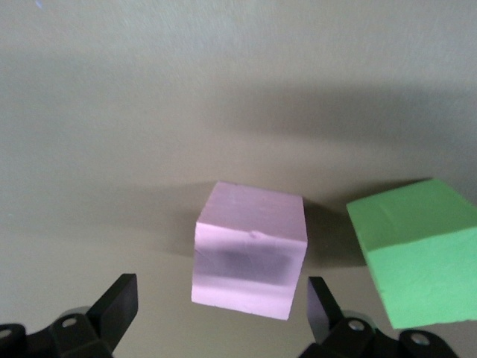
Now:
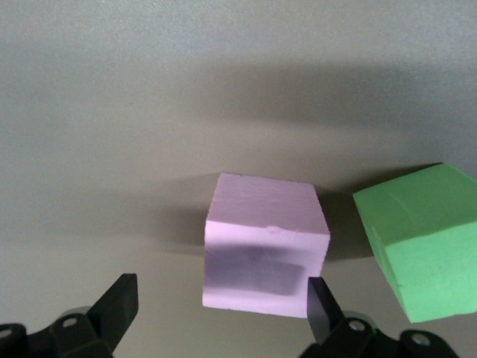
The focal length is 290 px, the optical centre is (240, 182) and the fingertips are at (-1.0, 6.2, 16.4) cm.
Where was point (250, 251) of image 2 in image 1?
[235, 253]
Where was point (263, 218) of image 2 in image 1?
[248, 223]
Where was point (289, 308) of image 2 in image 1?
[270, 309]
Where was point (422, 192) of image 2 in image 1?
[409, 205]
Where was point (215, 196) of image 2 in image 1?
[208, 202]
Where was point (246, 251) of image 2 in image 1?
[231, 253]
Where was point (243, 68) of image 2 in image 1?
[246, 84]
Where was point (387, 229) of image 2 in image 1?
[371, 237]
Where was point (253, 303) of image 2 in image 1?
[237, 302]
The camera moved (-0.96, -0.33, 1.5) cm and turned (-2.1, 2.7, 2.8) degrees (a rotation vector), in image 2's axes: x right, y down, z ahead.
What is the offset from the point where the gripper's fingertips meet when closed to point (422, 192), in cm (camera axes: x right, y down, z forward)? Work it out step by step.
In image 1: (409, 205)
Lens distortion: small
With the camera's turn undone = (409, 205) rotated by (2.1, -2.7, -2.8) degrees = (392, 186)
Parallax in x = 392 - 422 = -30 px
Pixels from centre = 392 - 240 = 152 px
Depth = (focal length * move right - pixels from centre * move ahead) / parallax = (290 * (-0.96) - 152 * 1.5) / (-30) = (-278.4 - 228) / (-30) = -506.4 / (-30) = 16.9 cm
Right of the camera = (x - centre x) * depth / focal length = (422 - 240) * 16.9 / 290 = 10.6 cm
Down from the camera = (y - centre y) * depth / focal length = (192 - 182) * 16.9 / 290 = 0.6 cm
From the fingertips = (right, down, depth) - fingertips = (10.6, 0.6, 16.9) - (-1.0, 6.2, 16.4) = (11.6, -5.6, 0.5) cm
Is that point where the fingertips would close? no
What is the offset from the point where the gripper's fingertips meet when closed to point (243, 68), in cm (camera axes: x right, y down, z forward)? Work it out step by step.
In image 1: (246, 84)
Lens distortion: small
With the camera's turn undone = (246, 84) rotated by (2.1, -2.7, -2.8) degrees = (227, 72)
Parallax in x = 227 - 243 = -16 px
Pixels from centre = 227 - 240 = -13 px
Depth = (focal length * move right - pixels from centre * move ahead) / parallax = (290 * (-0.96) - (-13) * 1.5) / (-16) = (-278.4 - (-19.5)) / (-16) = -258.9 / (-16) = 16.2 cm
Right of the camera = (x - centre x) * depth / focal length = (243 - 240) * 16.2 / 290 = 0.2 cm
Down from the camera = (y - centre y) * depth / focal length = (68 - 182) * 16.2 / 290 = -6.4 cm
From the fingertips = (right, down, depth) - fingertips = (0.2, -6.4, 16.2) - (-1.0, 6.2, 16.4) = (1.2, -12.6, -0.2) cm
Is that point where the fingertips would close? no
